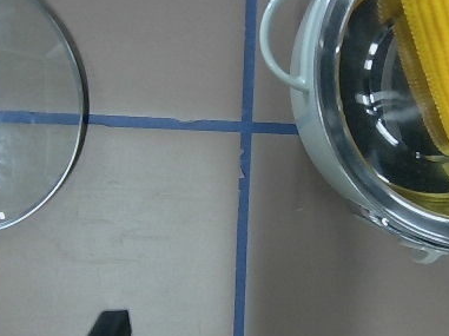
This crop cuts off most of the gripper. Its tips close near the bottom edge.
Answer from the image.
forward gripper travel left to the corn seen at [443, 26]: 25.3 centimeters
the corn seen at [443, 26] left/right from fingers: 11.3 centimeters to the right
